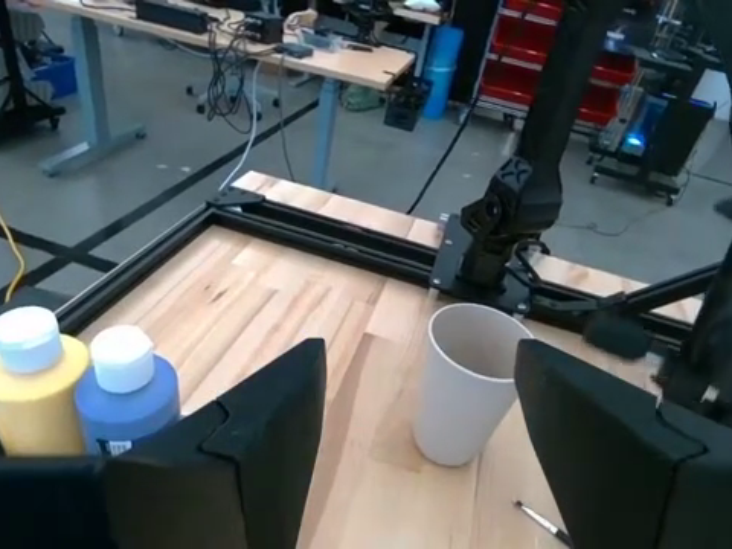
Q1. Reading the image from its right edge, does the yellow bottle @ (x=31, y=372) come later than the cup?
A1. yes

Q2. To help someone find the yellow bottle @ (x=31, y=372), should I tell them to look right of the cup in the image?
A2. no

